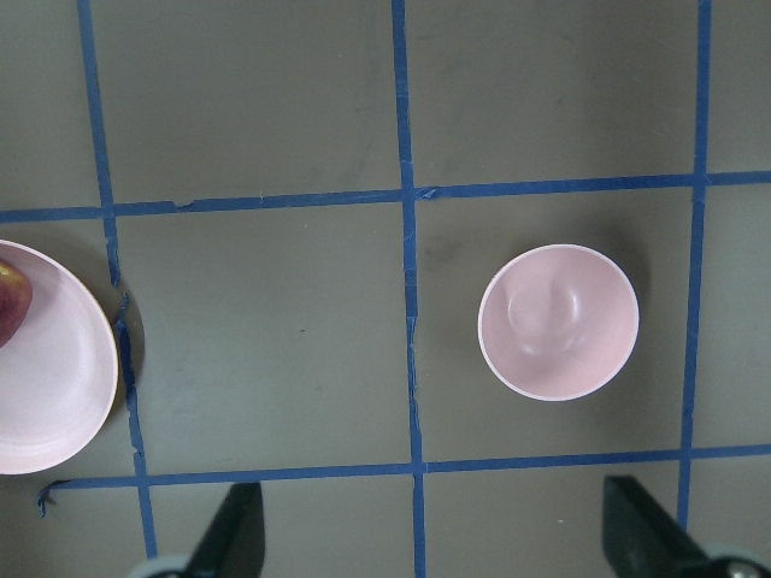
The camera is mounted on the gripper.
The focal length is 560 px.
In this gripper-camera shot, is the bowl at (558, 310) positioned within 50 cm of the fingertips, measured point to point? yes
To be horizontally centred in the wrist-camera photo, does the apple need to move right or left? right
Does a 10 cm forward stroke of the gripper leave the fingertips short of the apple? yes
